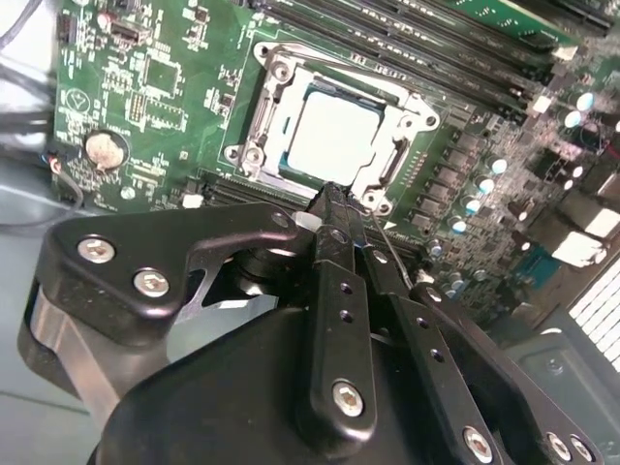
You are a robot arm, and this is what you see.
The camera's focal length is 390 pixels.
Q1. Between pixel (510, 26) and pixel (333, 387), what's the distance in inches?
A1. 7.0 inches.

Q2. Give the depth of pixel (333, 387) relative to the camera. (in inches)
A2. 2.5 inches.

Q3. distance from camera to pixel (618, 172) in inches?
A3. 8.0 inches.

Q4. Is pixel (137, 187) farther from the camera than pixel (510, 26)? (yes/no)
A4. Yes.

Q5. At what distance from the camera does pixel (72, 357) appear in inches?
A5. 2.7 inches.

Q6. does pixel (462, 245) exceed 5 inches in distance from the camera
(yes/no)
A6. Yes.

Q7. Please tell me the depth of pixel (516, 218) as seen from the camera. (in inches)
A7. 9.2 inches.

